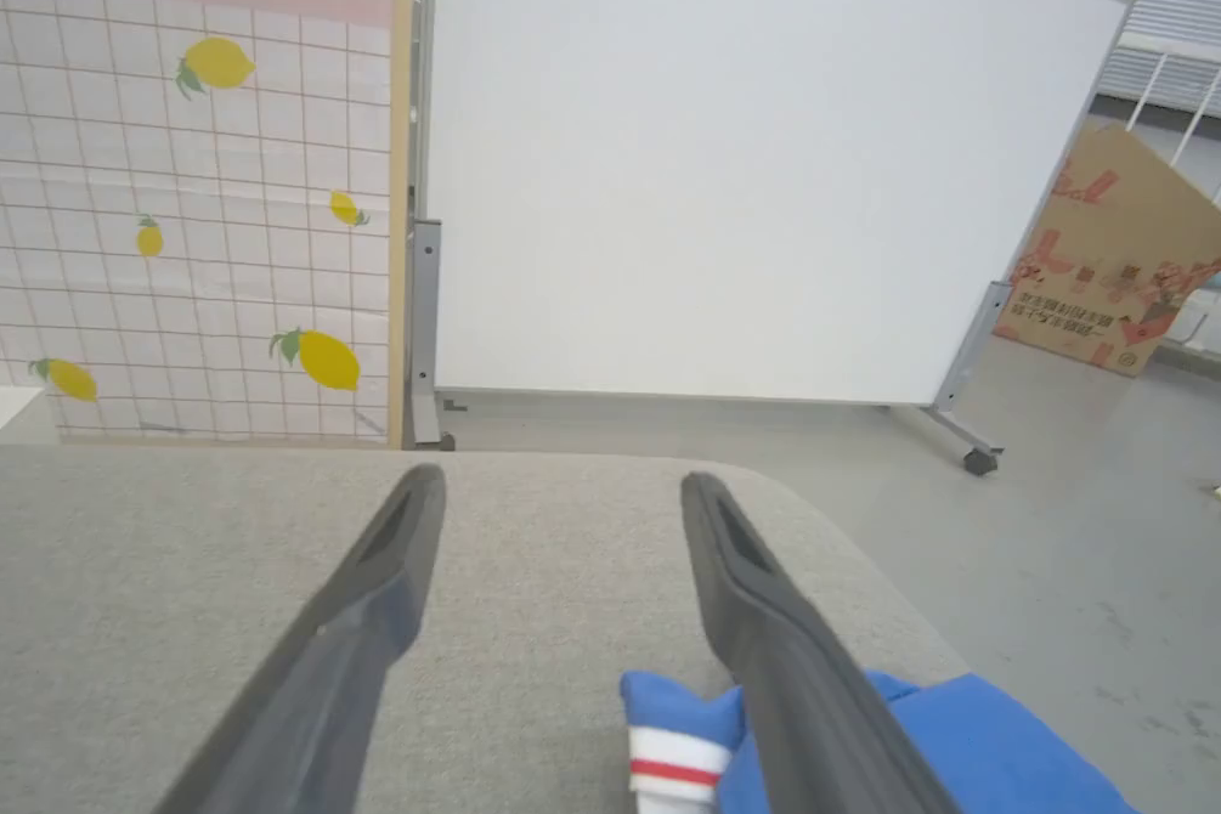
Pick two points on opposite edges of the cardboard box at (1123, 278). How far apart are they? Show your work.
True size ≈ 59.5 cm
Endpoints: (1085, 361), (1176, 169)
Apparent size = √((1176 - 1085)² + (361 - 169)²) = 212 px
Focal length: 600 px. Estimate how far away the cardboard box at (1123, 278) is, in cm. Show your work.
Distance = focal length · true size / apparent size = 600 · 59.5 / 212 = 168.4 cm
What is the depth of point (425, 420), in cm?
92.6
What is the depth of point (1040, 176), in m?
1.017
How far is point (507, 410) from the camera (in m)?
1.123
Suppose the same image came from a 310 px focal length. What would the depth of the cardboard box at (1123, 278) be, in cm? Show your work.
Distance = focal length · true size / apparent size = 310 · 59.5 / 212 = 87.0 cm
